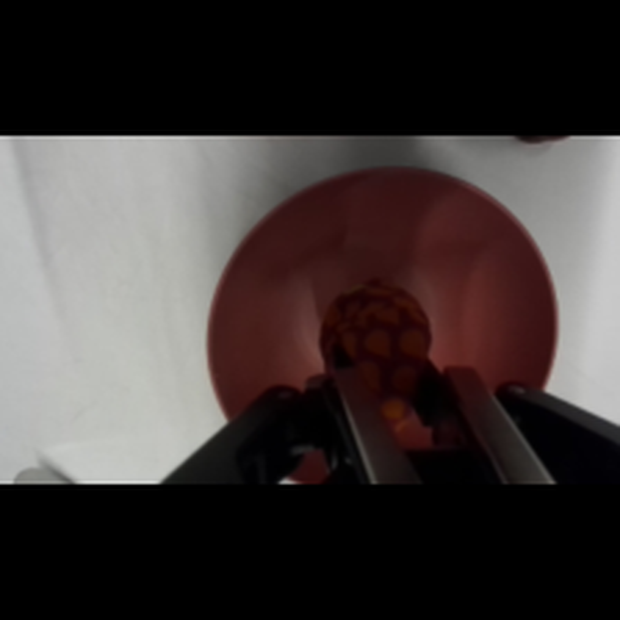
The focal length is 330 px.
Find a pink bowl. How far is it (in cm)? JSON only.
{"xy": [485, 289], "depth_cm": 19.0}
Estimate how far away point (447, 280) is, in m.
0.207
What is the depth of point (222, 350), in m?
0.172
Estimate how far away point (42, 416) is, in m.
0.238
